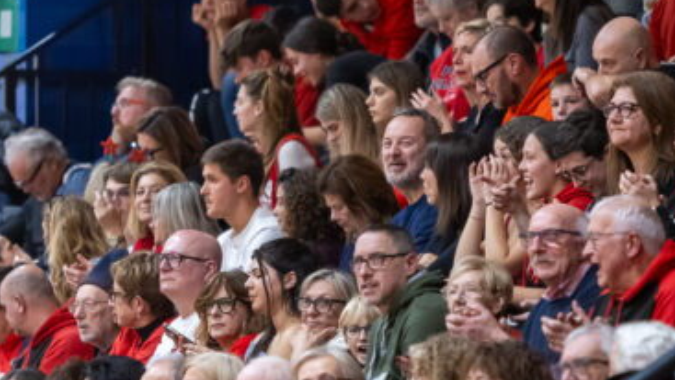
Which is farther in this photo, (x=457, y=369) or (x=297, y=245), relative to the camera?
(x=297, y=245)

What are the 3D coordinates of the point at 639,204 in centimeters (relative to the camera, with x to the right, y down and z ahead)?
(79, 4, 1306)

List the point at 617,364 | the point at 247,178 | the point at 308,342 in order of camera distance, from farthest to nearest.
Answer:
1. the point at 247,178
2. the point at 308,342
3. the point at 617,364

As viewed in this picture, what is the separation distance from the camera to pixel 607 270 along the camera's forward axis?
13003 millimetres

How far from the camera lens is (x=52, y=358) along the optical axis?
18.0 meters

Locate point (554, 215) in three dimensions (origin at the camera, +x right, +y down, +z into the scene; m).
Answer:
(0.60, 0.07, 13.79)

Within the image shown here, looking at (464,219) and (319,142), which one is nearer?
(464,219)

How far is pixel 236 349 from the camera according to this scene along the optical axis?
1578cm

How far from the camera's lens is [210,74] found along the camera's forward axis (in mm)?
25603

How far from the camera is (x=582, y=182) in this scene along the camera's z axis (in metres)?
15.1

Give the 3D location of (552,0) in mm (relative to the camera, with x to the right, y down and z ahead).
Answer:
(802, -706, 18519)

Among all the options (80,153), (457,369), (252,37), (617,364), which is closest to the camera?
(617,364)

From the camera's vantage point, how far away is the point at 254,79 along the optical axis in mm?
19305

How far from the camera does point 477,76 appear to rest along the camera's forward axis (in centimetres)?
1762

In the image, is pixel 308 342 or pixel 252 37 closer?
pixel 308 342

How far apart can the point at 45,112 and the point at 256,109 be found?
7.07 m

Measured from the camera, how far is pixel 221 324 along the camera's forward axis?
1590 cm

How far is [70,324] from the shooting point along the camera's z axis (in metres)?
18.4

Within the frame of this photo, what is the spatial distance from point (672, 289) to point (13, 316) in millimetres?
6578

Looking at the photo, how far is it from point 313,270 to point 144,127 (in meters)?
4.78

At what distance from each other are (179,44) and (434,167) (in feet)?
35.8

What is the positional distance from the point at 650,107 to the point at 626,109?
7 cm

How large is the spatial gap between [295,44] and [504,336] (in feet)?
24.8
